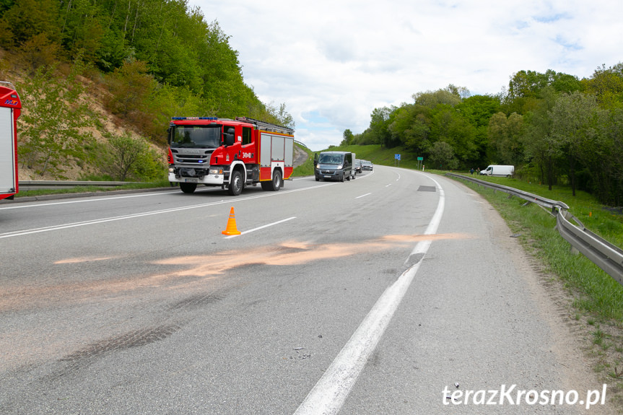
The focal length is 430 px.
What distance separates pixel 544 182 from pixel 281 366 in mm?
57495

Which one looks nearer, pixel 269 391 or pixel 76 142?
pixel 269 391

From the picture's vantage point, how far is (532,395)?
3006 mm

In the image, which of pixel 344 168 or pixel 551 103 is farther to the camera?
pixel 551 103

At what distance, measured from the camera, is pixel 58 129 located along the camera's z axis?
20625 millimetres

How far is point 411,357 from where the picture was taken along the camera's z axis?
3502 millimetres

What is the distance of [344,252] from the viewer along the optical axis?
7645mm

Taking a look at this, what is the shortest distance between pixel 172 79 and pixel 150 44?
3722 mm

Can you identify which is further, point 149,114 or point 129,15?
point 129,15

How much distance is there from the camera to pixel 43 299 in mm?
4539

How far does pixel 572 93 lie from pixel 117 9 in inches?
1825

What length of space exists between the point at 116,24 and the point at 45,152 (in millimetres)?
24388

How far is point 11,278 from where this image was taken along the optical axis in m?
5.24

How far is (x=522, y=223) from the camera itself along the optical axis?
38.5 feet

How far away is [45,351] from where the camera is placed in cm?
335

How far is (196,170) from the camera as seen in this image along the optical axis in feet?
56.3

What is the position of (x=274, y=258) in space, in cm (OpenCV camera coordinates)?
(-59, 82, 694)

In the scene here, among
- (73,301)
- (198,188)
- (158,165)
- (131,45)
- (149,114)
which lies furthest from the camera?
(131,45)

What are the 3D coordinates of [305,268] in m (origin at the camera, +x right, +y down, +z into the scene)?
(-0.10, 0.91, 6.38)

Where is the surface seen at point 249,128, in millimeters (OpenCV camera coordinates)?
(-2711, -3436, 18875)

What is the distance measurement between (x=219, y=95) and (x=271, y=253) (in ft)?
137

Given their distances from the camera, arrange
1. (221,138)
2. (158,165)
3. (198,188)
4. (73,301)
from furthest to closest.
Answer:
(158,165), (198,188), (221,138), (73,301)

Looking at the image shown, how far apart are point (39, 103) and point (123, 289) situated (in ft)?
61.3
